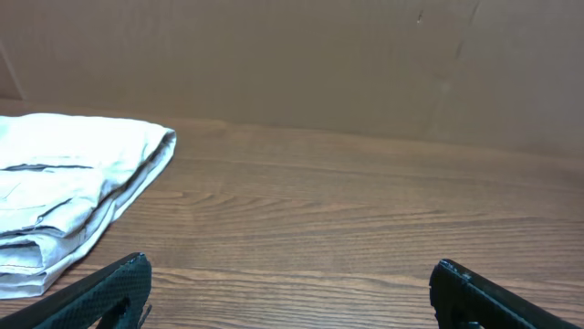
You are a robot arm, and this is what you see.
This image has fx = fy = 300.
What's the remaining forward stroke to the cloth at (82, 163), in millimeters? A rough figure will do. 223 millimetres
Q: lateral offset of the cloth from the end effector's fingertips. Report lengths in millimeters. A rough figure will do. left 234 millimetres
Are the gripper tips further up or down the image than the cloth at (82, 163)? down
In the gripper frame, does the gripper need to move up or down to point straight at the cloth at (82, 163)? down
